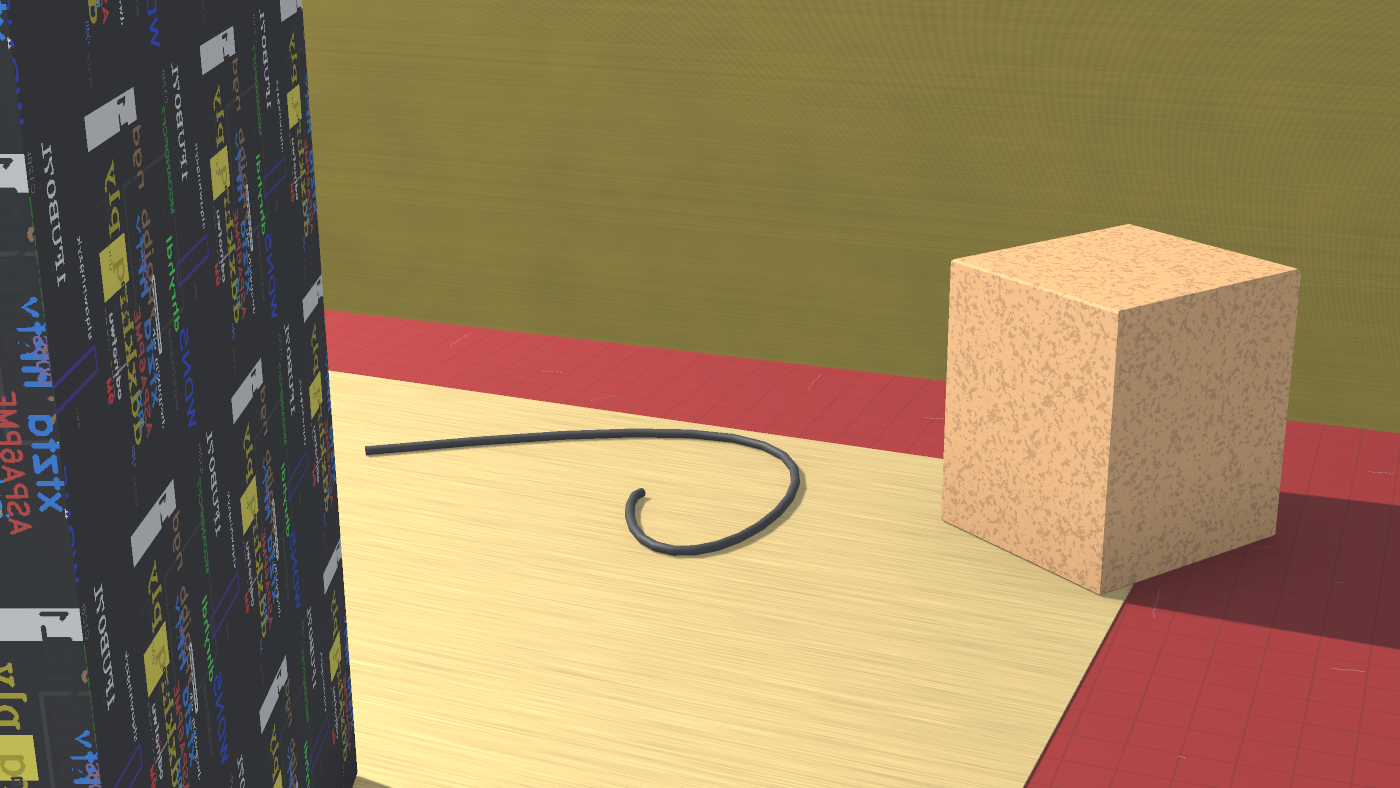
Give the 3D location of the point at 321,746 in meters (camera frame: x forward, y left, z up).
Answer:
(0.491, 0.096, -0.090)

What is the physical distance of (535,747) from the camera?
55.4cm

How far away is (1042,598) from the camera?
0.65 metres

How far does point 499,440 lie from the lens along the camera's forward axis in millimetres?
788

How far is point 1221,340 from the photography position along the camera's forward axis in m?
0.65

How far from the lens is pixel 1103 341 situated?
624 millimetres

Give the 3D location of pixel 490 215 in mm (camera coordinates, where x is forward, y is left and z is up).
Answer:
(1181, 128, 109)

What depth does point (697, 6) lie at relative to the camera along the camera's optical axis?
3.576 feet

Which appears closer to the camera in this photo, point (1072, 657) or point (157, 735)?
point (157, 735)

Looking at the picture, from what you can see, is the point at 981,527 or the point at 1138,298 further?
the point at 981,527

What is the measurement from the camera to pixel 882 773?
54.0 cm

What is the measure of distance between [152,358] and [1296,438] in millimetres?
564

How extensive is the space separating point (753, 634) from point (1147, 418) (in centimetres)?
14.8

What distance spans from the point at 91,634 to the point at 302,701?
0.16 meters

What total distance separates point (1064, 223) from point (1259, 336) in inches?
15.65

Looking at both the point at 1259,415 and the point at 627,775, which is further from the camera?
the point at 1259,415

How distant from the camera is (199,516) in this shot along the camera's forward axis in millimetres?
377
